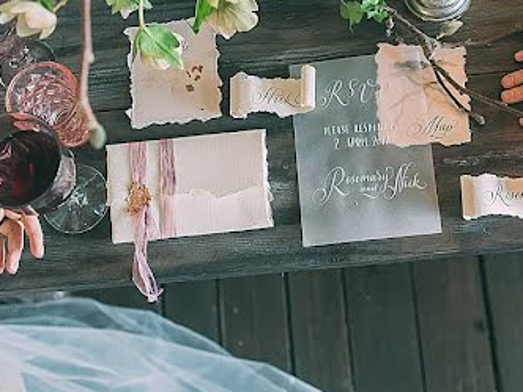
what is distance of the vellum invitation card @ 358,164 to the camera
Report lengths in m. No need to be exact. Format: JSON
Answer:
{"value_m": 1.4}
